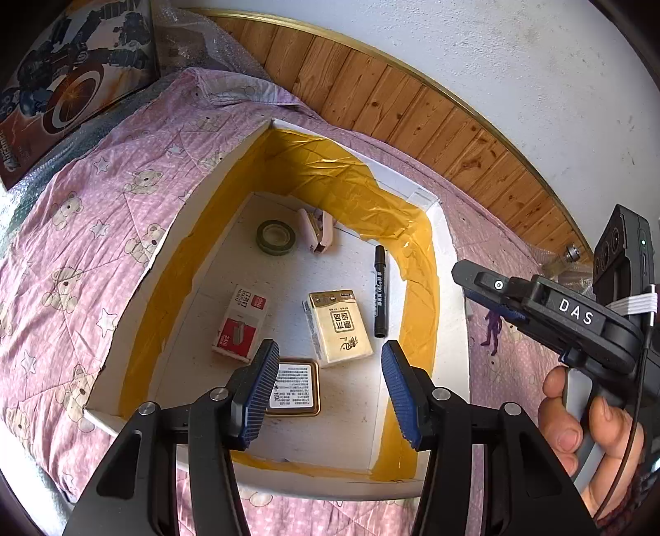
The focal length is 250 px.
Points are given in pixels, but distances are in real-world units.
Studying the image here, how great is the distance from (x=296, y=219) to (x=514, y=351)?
0.48 metres

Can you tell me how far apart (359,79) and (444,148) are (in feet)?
0.90

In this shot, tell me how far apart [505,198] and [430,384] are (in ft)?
2.49

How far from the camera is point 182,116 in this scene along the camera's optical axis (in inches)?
14.30

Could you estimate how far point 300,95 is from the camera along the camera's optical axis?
1.657 ft

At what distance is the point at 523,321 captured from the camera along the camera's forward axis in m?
0.17

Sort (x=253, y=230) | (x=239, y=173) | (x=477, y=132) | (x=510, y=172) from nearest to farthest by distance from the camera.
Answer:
(x=239, y=173)
(x=253, y=230)
(x=477, y=132)
(x=510, y=172)

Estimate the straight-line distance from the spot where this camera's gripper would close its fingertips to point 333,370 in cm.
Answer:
13.5

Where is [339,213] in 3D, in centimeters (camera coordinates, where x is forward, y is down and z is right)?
(33.7, -9.0, 1.3)

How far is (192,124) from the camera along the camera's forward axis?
344mm

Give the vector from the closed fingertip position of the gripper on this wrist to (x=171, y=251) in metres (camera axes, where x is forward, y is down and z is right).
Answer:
(0.016, -0.054, -0.107)

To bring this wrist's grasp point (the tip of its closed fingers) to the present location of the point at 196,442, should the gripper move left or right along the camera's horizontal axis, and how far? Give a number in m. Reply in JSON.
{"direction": "left", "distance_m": 0.037}

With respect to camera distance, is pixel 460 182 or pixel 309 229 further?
pixel 460 182

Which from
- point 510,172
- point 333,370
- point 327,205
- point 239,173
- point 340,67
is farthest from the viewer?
point 510,172

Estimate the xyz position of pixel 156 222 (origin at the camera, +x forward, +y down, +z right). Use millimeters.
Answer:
(250, -69, -210)

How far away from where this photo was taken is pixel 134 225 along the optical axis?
0.770 ft

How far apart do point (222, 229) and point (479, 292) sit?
0.25 metres

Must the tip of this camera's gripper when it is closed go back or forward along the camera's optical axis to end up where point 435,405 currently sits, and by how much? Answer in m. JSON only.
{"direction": "back", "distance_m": 0.058}

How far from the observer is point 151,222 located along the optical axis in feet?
0.81

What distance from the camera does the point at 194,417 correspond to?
0.202ft

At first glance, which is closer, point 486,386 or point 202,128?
point 486,386

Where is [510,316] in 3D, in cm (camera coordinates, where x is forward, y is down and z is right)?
(16.7, 3.0, 14.7)

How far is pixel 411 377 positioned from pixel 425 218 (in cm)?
25.6

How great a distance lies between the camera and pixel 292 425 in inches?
8.13

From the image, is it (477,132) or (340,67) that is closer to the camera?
(340,67)

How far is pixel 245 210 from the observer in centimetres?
30.6

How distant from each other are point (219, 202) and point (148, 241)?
0.11 meters
